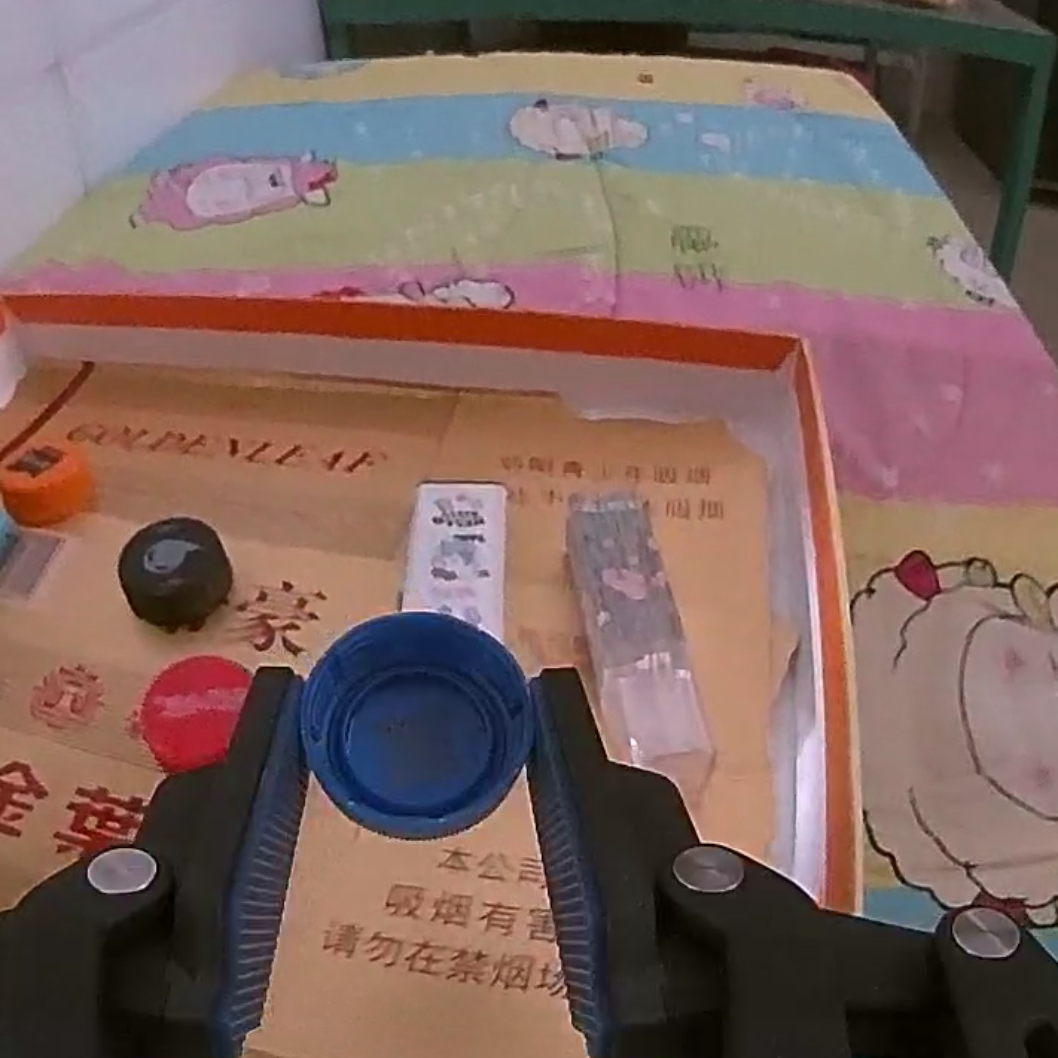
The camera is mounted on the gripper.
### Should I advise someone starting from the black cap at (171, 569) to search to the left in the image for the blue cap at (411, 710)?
No

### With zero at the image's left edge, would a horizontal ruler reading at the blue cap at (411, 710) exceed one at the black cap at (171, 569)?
Yes

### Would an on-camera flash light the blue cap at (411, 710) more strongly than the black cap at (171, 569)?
Yes

